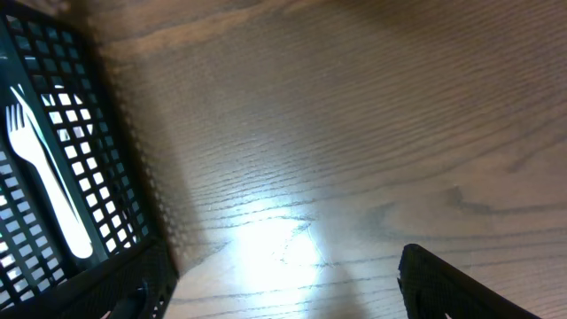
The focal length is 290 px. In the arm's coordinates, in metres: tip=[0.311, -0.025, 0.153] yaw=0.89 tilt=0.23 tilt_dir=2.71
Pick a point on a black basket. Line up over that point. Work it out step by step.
Black basket: pixel (50, 66)
Spot straight below the gripper: (292, 158)
Error right in the picture ≈ -0.168 m
Error up in the picture ≈ 0.074 m
Picture right, in the arm's axes = (cos(yaw), sin(yaw)) = (cos(0.89), sin(0.89)) = (0.629, 0.777)
Picture up, in the arm's axes = (-sin(yaw), cos(yaw)) = (-0.777, 0.629)
Move = error right * picture right + error up * picture up = -0.168 * (0.629, 0.777) + 0.074 * (-0.777, 0.629) = (-0.163, -0.084) m
Target = tip + move = (0.311, -0.025) + (-0.163, -0.084) = (0.148, -0.109) m
Distance to move = sqrt((-0.163)^2 + (-0.084)^2) = 0.183 m
Lined up before the move (within 0.02 m)? 0.183 >= 0.02, so no
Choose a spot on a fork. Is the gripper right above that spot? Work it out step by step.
Fork: pixel (24, 142)
Spot straight below the gripper: (292, 158)
Error right in the picture ≈ -0.246 m
Error up in the picture ≈ 0.013 m
Picture right, in the arm's axes = (cos(yaw), sin(yaw)) = (cos(0.89), sin(0.89)) = (0.629, 0.777)
Picture up, in the arm's axes = (-sin(yaw), cos(yaw)) = (-0.777, 0.629)
Move = error right * picture right + error up * picture up = -0.246 * (0.629, 0.777) + 0.013 * (-0.777, 0.629) = (-0.165, -0.183) m
Target = tip + move = (0.311, -0.025) + (-0.165, -0.183) = (0.146, -0.208) m
Distance to move = sqrt((-0.165)^2 + (-0.183)^2) = 0.246 m
Lined up (within 0.02 m)? 0.246 >= 0.02, so no
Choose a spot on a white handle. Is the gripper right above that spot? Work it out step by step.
White handle: pixel (75, 235)
Spot straight below the gripper: (292, 158)
Error right in the picture ≈ -0.214 m
Error up in the picture ≈ -0.081 m
Picture right, in the arm's axes = (cos(yaw), sin(yaw)) = (cos(0.89), sin(0.89)) = (0.629, 0.777)
Picture up, in the arm's axes = (-sin(yaw), cos(yaw)) = (-0.777, 0.629)
Move = error right * picture right + error up * picture up = -0.214 * (0.629, 0.777) + (-0.081) * (-0.777, 0.629) = (-0.072, -0.217) m
Target = tip + move = (0.311, -0.025) + (-0.072, -0.217) = (0.239, -0.242) m
Distance to move = sqrt((-0.072)^2 + (-0.217)^2) = 0.229 m
Lined up (within 0.02 m)? 0.229 >= 0.02, so no
